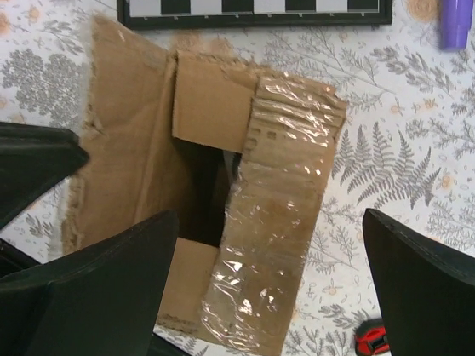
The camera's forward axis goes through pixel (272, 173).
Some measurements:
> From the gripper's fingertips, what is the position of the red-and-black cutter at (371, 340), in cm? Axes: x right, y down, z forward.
(12.1, 18.3, 25.3)
